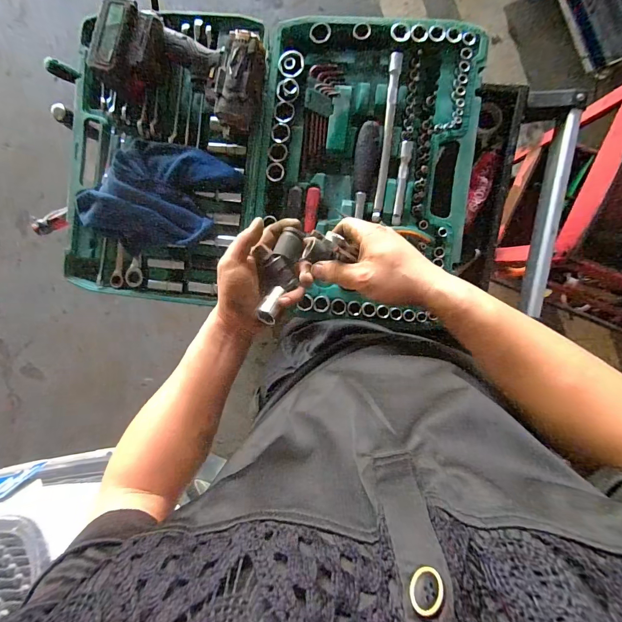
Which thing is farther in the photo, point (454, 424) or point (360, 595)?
point (454, 424)

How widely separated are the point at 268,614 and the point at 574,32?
149.3cm

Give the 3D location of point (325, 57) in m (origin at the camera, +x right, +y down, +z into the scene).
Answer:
(0.020, -0.382, 0.475)

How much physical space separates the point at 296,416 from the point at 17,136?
61.42 inches

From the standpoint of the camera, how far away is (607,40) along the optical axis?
1.01 m

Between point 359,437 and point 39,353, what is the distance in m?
1.45

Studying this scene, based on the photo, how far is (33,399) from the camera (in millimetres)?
1255

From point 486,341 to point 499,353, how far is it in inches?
0.58

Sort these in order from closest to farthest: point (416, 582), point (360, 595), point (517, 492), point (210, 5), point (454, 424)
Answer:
point (416, 582)
point (360, 595)
point (517, 492)
point (454, 424)
point (210, 5)

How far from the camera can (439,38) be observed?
45.6 cm

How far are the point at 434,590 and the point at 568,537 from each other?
0.09m

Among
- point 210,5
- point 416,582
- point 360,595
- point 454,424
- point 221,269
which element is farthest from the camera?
point 210,5

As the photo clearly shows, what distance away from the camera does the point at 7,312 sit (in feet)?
3.81

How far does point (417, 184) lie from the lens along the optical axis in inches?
19.03

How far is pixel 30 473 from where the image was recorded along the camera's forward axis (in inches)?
27.87

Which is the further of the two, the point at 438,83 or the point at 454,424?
the point at 438,83

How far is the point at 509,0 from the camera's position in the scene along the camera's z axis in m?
1.11

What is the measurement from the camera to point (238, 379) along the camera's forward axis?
49.8cm

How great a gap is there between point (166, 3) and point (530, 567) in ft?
5.48

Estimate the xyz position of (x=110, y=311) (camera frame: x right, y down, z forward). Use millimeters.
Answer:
(-793, -1, 1255)

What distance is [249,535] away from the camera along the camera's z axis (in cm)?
17.7

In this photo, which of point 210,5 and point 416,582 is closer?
point 416,582

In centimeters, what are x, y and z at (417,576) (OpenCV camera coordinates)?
(4.2, 10.7, 14.8)
